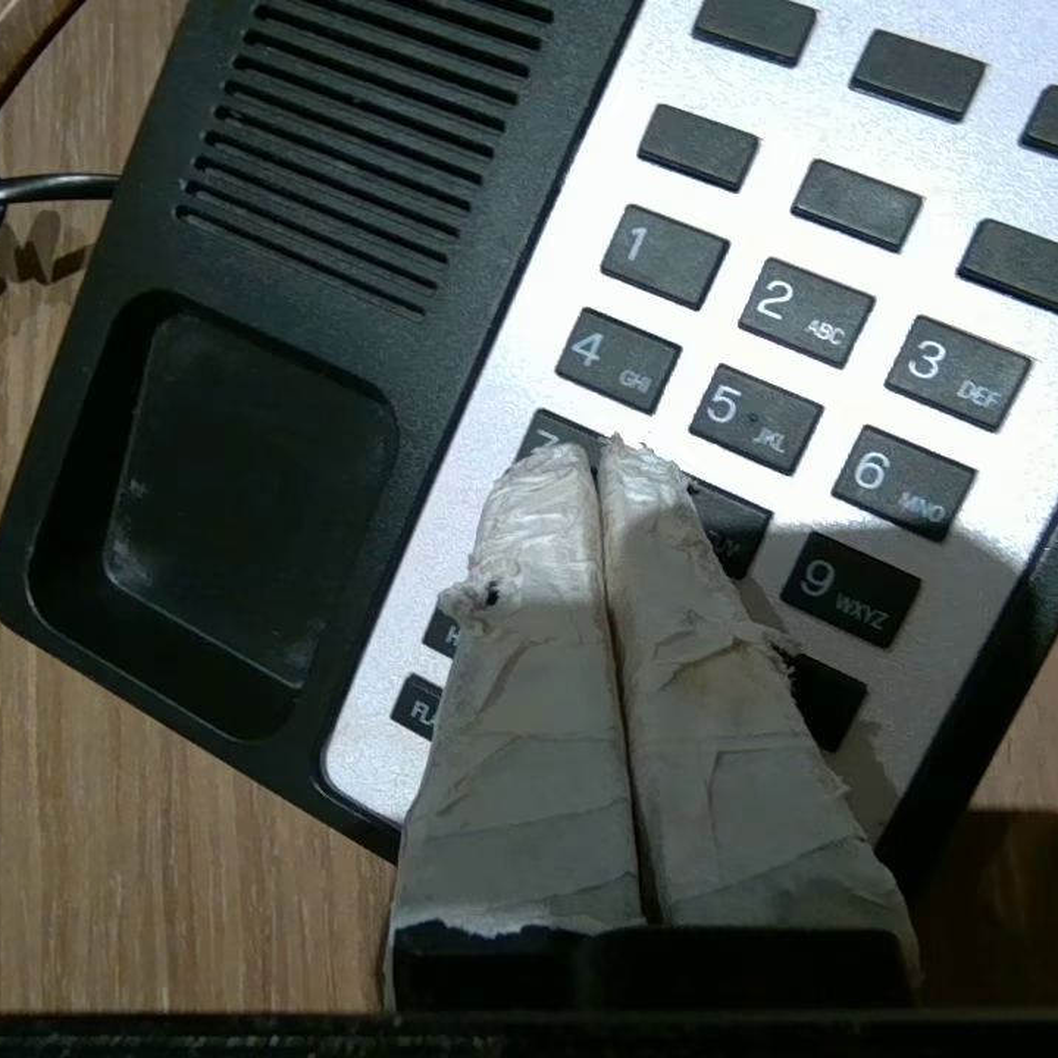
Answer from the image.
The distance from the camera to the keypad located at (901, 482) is 121mm.
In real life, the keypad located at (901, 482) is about 15mm long.
